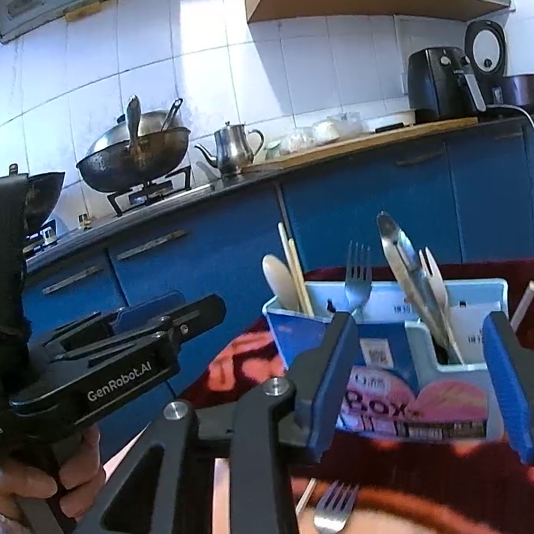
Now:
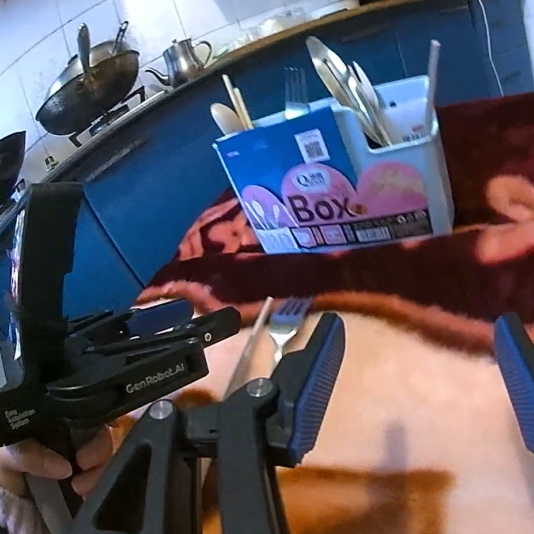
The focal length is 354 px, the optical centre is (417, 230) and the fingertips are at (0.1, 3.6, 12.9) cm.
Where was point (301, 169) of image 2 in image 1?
[361, 370]
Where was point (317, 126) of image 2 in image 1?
[386, 336]
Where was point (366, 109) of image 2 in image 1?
[433, 305]
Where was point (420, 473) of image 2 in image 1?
out of view
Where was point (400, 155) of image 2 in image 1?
[466, 376]
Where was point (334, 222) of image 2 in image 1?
[387, 417]
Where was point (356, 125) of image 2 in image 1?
[427, 341]
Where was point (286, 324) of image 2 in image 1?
[331, 516]
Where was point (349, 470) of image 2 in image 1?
out of view
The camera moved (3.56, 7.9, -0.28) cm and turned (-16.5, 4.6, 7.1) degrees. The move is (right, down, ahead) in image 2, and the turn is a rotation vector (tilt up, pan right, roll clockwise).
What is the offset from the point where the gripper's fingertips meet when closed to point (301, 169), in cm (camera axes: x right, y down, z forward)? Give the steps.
In image 1: (361, 370)
Lens distortion: too large to triangulate
Depth by eye ≈ 25.0 cm
Right of the camera ≈ -8.6 cm
Down from the camera ≈ -4.5 cm
Offset = (right, down, depth) − fingertips = (-8.6, -4.5, 25.0) − (0.1, 3.6, 12.9) = (-8.7, -8.1, 12.1) cm
Between the fingers? no
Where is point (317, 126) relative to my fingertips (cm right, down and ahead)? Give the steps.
In image 1: (386, 336)
Lens distortion: too large to triangulate
Depth by eye ≈ 23.1 cm
Right of the camera ≈ -6.9 cm
Down from the camera ≈ -7.2 cm
Offset = (right, down, depth) − fingertips = (-6.9, -7.2, 23.1) − (0.1, 3.6, 12.9) = (-7.0, -10.8, 10.2) cm
Between the fingers? no
